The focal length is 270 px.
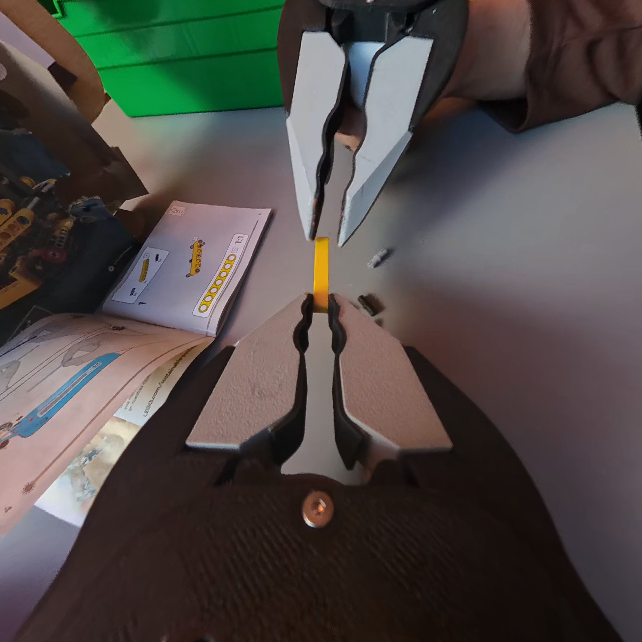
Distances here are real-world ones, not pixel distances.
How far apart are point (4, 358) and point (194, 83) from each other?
31.0 cm

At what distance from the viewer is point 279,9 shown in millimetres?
223

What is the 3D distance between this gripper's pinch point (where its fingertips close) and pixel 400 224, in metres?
0.102

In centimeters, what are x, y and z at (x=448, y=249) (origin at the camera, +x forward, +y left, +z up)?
(19.3, -9.2, 5.1)

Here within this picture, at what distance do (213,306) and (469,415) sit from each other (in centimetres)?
17.1

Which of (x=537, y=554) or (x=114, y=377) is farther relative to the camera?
(x=114, y=377)

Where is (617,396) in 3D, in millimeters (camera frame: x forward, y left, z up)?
(141, -155, -40)

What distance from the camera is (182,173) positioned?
27.5 cm

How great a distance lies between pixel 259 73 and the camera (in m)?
0.270

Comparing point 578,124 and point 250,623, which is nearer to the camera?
point 250,623

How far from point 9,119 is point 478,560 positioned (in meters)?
0.255

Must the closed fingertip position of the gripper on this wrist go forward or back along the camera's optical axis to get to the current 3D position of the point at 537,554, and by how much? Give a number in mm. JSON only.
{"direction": "back", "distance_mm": 105}

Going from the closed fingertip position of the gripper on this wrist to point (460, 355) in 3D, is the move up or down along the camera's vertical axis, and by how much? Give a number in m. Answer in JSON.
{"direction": "down", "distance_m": 0.036}

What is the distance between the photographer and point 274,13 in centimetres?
22.6

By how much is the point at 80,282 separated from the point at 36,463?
0.456 feet

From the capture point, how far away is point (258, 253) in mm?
217

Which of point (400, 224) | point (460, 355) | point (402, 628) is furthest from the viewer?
point (400, 224)

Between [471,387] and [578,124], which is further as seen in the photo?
[578,124]

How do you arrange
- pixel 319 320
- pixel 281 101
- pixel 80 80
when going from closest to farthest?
1. pixel 319 320
2. pixel 80 80
3. pixel 281 101

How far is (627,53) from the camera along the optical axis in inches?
7.70

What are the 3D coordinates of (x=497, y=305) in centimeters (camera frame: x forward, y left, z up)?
(17.1, -11.2, 1.0)

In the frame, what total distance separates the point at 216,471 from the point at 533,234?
235 mm

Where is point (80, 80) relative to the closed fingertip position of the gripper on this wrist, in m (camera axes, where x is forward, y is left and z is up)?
(0.083, 0.210, 0.195)

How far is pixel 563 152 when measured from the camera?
0.215 meters

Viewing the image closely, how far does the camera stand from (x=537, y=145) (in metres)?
0.222

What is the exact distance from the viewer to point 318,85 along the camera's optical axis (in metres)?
0.140

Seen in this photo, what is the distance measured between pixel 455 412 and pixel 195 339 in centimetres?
15.8
